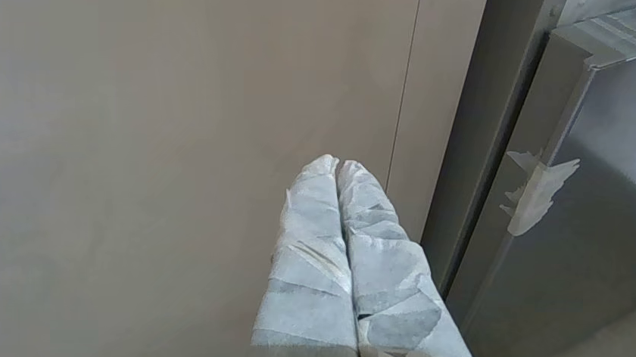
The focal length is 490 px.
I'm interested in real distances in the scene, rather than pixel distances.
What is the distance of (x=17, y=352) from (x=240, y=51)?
0.304 meters

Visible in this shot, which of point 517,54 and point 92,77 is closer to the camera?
point 92,77

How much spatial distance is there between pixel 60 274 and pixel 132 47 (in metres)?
0.187

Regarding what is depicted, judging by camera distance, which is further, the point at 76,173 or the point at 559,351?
the point at 559,351

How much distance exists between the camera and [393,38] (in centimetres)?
37.0

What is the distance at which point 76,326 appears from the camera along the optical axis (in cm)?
39.5

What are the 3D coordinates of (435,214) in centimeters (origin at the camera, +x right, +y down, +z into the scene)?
(13.5, 4.2, 58.6)

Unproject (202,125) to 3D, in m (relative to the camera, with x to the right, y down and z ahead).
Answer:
(-0.077, -0.035, 0.324)

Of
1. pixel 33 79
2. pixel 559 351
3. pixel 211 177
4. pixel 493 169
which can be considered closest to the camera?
pixel 33 79

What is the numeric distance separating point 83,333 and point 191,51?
0.271 meters

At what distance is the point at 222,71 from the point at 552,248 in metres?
0.441

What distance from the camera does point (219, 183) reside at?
1.204 feet

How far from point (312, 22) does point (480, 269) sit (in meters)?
0.367

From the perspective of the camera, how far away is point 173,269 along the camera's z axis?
0.405m

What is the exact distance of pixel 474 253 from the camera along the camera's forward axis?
1.863ft

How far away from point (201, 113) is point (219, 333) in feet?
0.921

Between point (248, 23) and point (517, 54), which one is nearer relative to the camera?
point (248, 23)

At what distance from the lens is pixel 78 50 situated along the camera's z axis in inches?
9.88

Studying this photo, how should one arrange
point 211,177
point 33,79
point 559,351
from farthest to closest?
point 559,351 → point 211,177 → point 33,79

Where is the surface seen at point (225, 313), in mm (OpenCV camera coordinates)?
(-94, 135, 487)

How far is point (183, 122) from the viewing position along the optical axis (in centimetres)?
31.5

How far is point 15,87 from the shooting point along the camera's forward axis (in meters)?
0.249

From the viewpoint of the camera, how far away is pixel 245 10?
0.949 ft
